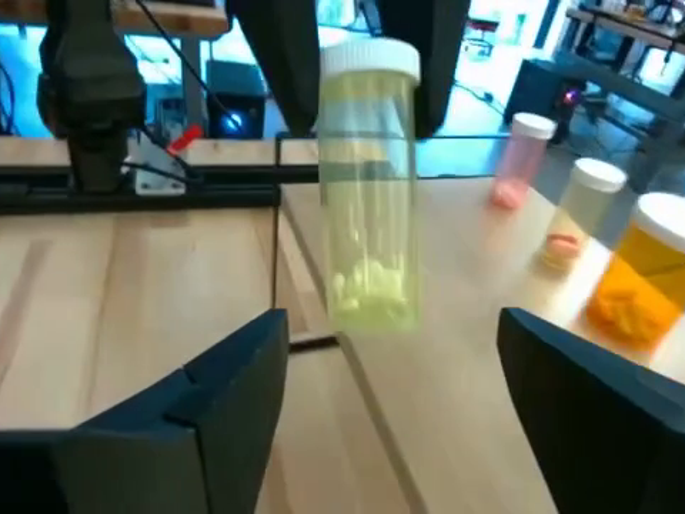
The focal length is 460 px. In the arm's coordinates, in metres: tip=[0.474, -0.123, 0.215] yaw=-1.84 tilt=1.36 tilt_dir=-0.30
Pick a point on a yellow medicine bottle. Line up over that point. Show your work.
Yellow medicine bottle: at (367, 214)
Where the gripper would land: (405, 330)
Gap right in the image ≈ -0.014 m
Gap up in the image ≈ 0.000 m
Image right, in the arm's axes = (cos(yaw), sin(yaw)) = (cos(-1.84), sin(-1.84)) = (-0.266, -0.964)
Image up, in the arm's axes = (-sin(yaw), cos(yaw)) = (0.964, -0.266)
Move = gap right * image right + gap up * image up = -0.014 * (-0.266, -0.964) + 0.000 * (0.964, -0.266) = (0.004, 0.013) m
Target = tip + move = (0.474, -0.123) + (0.004, 0.013) = (0.478, -0.110) m
Length of the move = sqrt(0.004^2 + 0.013^2) = 0.014 m
Lined up already (within 0.02 m)? 0.014 < 0.02, so yes
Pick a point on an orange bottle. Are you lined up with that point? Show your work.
Orange bottle: at (657, 271)
Where the gripper would land: (405, 330)
Gap right in the image ≈ 0.128 m
Gap up in the image ≈ 0.088 m
Image right, in the arm's axes = (cos(yaw), sin(yaw)) = (cos(-1.84), sin(-1.84)) = (-0.266, -0.964)
Image up, in the arm's axes = (-sin(yaw), cos(yaw)) = (0.964, -0.266)
Move = gap right * image right + gap up * image up = 0.128 * (-0.266, -0.964) + 0.088 * (0.964, -0.266) = (0.051, -0.147) m
Target = tip + move = (0.474, -0.123) + (0.051, -0.147) = (0.525, -0.270) m
Length of the move = sqrt(0.051^2 + (-0.147)^2) = 0.156 m
Lined up (within 0.02 m)? 0.156 >= 0.02, so no
